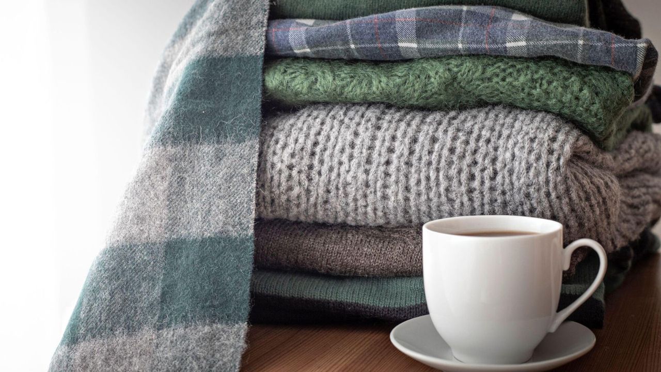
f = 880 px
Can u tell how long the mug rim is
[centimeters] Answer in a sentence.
The longest visible dimension of the mug rim is 8.7cm.
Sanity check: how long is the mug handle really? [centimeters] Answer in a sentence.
Physically, the mug handle is about 6.3cm in length.
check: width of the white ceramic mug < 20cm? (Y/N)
Y
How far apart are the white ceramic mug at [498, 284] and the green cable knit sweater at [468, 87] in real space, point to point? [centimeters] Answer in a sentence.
The distance separating the white ceramic mug at [498, 284] and the green cable knit sweater at [468, 87] is roughly 15.4cm.
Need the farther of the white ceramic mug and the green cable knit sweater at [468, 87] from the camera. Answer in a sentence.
Between the green cable knit sweater at [468, 87] and the white ceramic mug, the one that lies farther from the camera is the green cable knit sweater.
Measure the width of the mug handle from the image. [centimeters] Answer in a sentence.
A grasp on the mug handle requires a jaw opening of about 2.5cm.
